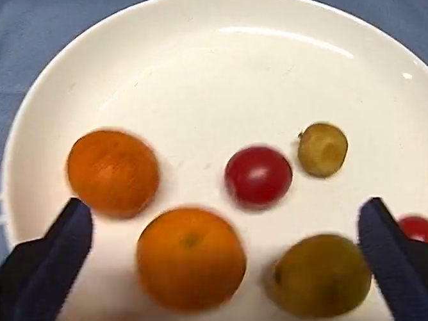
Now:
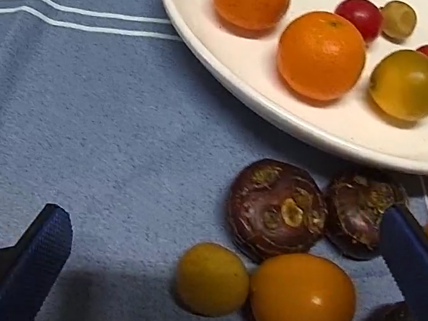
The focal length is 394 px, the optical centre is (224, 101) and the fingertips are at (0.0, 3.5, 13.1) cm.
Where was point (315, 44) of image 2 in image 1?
[168, 273]
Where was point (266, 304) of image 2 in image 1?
out of view
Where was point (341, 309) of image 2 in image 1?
out of view
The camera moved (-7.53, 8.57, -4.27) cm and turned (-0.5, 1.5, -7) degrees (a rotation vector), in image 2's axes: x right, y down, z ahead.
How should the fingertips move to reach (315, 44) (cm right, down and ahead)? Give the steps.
Same point in image 1: (168, 273)
Lens distortion: significant, but it mostly cancels in the depth
Corrected for the turn = (168, 273) rotated by (0.5, -1.5, 7) degrees = (137, 261)
Parallax in y = 261 - 44 = 217 px
Pixels from centre = 261 - 101 = 160 px
Depth = (focal length * move down - pixels from centre * move ahead) / parallax = (394 * 8.57 - 160 * (-4.27)) / 217 = (3376.58 - (-683.2)) / 217 = 4059.78 / 217 = 18.7 cm
Right of the camera = (x - centre x) * depth / focal length = (315 - 224) * 18.7 / 394 = 4.3 cm
Down from the camera = (y - centre y) * depth / focal length = (44 - 101) * 18.7 / 394 = -2.7 cm
Offset = (right, down, depth) - fingertips = (4.3, -2.7, 18.7) - (0.0, 3.5, 13.1) = (4.3, -6.2, 5.6) cm
Between the fingers? no
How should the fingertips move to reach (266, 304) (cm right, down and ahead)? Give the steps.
Same point in image 1: out of view, so can't triangulate
Depth ~ 11.6 cm
Right of the camera ~ 1.4 cm
Down from the camera ~ 6.6 cm
Offset = (right, down, depth) - fingertips = (1.4, 6.6, 11.6) - (0.0, 3.5, 13.1) = (1.4, 3.1, -1.5) cm
Between the fingers? no
